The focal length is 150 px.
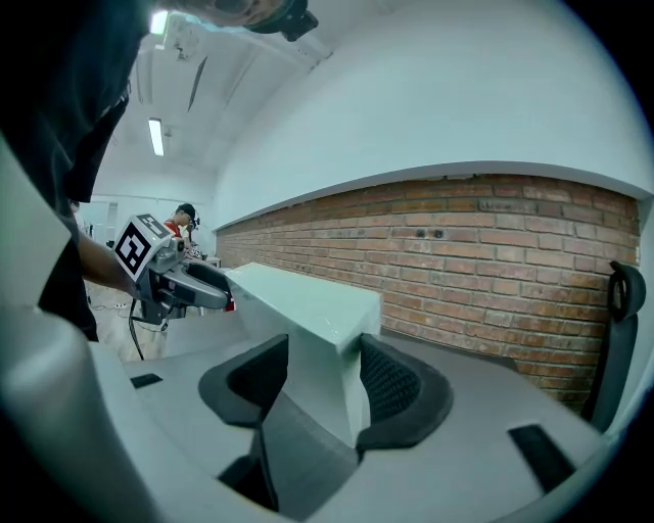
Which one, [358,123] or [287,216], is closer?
[358,123]

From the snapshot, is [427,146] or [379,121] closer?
[427,146]

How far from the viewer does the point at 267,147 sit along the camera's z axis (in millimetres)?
1300

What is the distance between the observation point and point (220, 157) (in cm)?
287.5

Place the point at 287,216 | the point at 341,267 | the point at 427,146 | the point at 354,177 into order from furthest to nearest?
the point at 287,216, the point at 341,267, the point at 354,177, the point at 427,146

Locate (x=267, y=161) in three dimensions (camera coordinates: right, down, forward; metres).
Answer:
(-0.559, -0.909, 1.273)

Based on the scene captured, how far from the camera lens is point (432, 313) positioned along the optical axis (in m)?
0.544

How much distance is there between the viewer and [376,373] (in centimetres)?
6.9

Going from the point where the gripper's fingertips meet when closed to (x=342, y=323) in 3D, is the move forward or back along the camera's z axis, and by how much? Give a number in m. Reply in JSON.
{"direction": "back", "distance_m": 0.018}

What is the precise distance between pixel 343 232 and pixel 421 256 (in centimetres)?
42.9

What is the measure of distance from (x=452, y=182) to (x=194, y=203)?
4.674 metres

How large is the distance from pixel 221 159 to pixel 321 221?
3.874 m

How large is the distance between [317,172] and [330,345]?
2.989 feet

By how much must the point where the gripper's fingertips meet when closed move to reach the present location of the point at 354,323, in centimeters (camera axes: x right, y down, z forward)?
(2.4, -1.3, -1.9)

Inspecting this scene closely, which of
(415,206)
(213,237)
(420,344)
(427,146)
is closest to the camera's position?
(427,146)

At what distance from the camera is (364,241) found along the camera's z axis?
30.39 inches

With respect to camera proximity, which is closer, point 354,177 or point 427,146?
point 427,146

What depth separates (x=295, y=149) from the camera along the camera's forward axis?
96.8cm

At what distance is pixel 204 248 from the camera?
330.4cm

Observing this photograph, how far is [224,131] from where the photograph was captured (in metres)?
2.056

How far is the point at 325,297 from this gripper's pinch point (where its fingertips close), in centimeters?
2.5

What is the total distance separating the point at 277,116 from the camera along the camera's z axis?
122.7 centimetres

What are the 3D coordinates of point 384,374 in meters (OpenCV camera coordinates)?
(0.029, 0.058, 0.063)

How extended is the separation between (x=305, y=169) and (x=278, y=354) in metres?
1.024

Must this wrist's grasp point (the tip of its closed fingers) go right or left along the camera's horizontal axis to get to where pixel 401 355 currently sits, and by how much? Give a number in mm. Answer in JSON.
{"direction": "right", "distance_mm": 42}

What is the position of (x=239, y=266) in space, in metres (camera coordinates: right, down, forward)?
(-1.261, 0.122, 2.075)

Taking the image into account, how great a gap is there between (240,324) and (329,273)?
55.3cm
